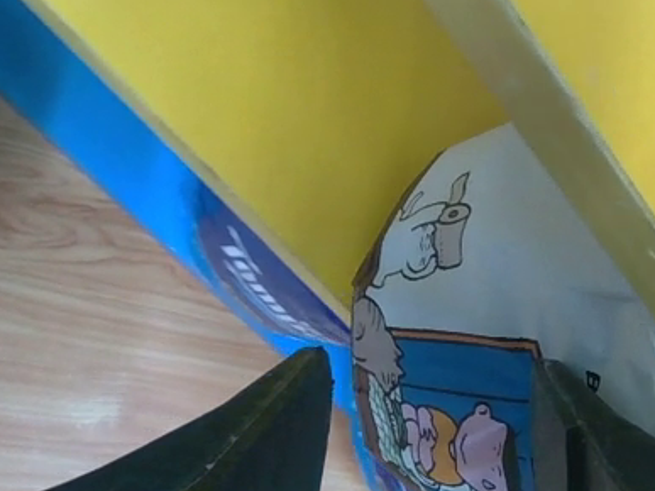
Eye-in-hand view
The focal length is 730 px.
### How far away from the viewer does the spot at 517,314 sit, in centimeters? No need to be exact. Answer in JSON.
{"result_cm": 14}

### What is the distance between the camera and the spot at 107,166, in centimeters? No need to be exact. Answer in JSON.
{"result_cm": 32}

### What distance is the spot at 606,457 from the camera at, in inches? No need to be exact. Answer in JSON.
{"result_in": 3}

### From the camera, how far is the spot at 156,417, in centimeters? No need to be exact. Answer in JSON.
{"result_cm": 33}

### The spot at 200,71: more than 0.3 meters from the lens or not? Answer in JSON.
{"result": false}

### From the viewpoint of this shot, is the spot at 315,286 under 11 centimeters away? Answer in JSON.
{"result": false}

